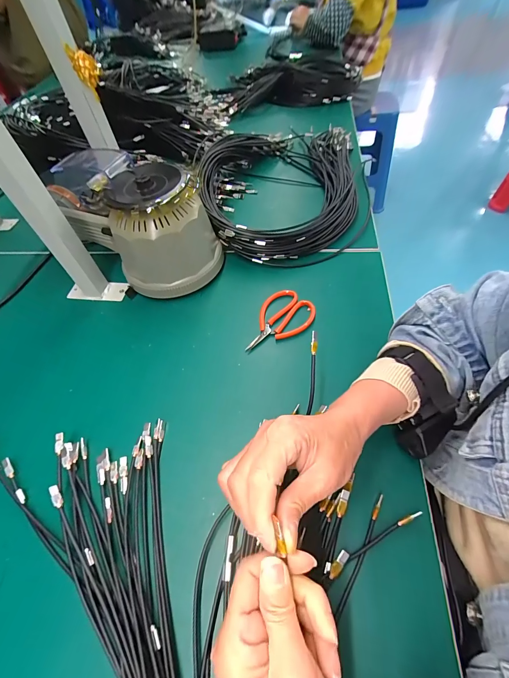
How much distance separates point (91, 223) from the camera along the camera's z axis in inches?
17.87

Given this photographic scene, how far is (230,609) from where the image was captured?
0.17m

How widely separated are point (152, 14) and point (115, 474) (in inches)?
94.03

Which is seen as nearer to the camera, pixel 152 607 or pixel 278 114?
pixel 152 607

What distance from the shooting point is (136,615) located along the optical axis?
0.26 meters

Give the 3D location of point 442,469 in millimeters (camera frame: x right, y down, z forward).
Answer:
(194, 135, 313)

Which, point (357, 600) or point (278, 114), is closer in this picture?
point (357, 600)

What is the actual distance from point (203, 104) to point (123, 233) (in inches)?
25.23

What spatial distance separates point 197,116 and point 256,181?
29.8 cm

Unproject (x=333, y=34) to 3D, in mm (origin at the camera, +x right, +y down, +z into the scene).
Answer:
(285, -1095, 1090)

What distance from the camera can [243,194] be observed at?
62.8 cm

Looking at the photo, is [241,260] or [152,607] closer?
[152,607]

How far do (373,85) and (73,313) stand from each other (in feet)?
5.31

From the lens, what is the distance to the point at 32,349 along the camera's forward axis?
0.45 metres

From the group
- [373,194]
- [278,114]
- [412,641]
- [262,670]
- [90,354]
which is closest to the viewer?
[262,670]

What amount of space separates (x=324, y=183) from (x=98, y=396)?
55.8 cm

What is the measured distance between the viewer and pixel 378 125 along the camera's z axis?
145.9 centimetres

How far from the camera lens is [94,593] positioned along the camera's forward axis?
0.27 meters

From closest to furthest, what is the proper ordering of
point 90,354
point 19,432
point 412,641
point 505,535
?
point 505,535
point 412,641
point 19,432
point 90,354

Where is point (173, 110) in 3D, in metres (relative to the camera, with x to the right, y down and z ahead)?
(-0.201, -0.570, 0.757)

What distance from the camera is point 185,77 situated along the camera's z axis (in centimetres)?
108.0

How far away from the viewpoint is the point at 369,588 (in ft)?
0.95

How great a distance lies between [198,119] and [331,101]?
38.8 centimetres
